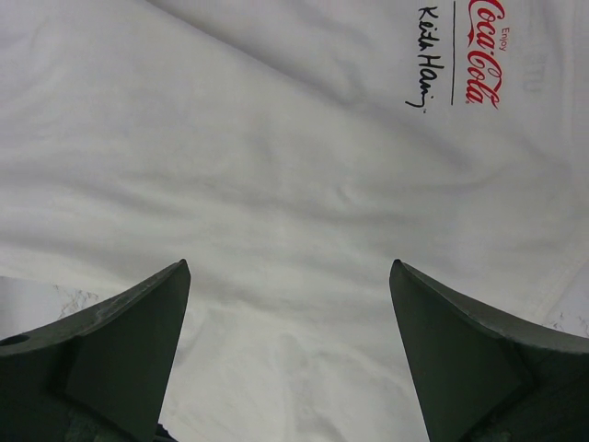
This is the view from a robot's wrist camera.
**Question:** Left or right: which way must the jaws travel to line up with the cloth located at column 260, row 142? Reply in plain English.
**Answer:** The cloth located at column 260, row 142 lies to the gripper's left.

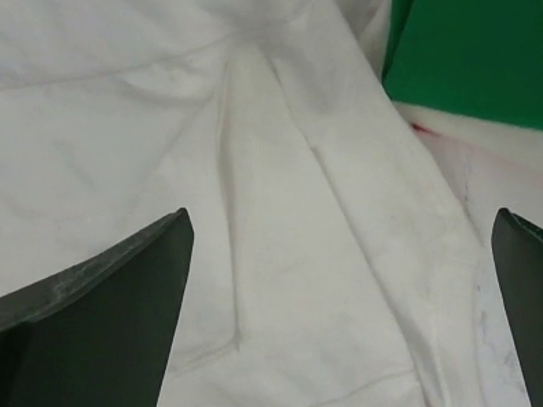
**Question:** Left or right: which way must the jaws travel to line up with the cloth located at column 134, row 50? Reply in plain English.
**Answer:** The cloth located at column 134, row 50 lies to the gripper's left.

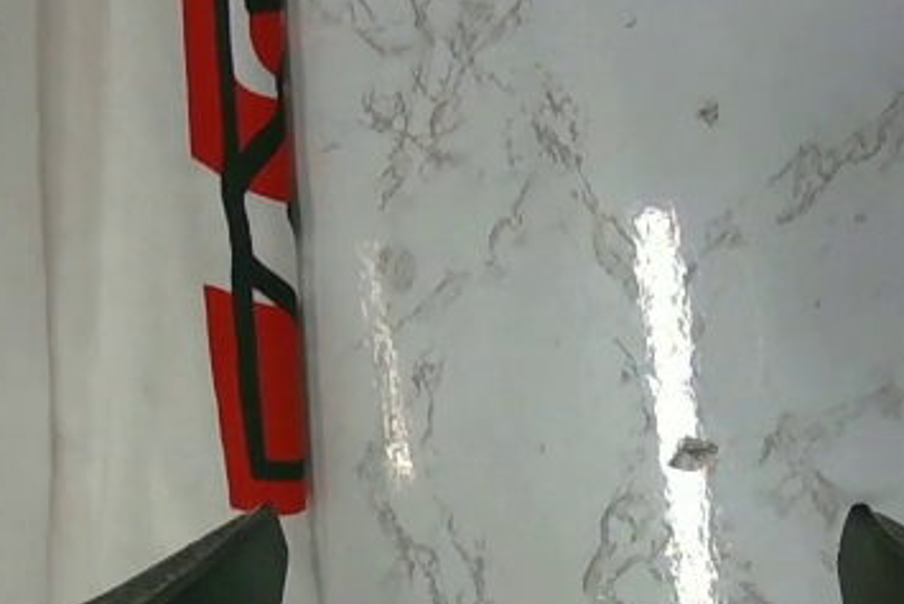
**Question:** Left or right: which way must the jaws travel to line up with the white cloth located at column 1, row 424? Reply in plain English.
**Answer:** The white cloth located at column 1, row 424 lies to the gripper's left.

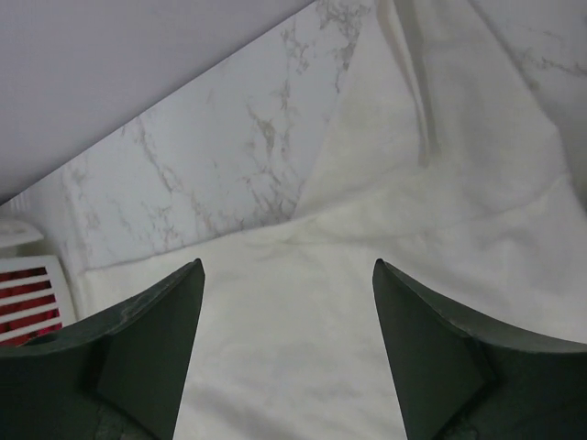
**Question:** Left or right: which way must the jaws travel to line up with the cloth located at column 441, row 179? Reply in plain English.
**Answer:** The cloth located at column 441, row 179 lies to the gripper's right.

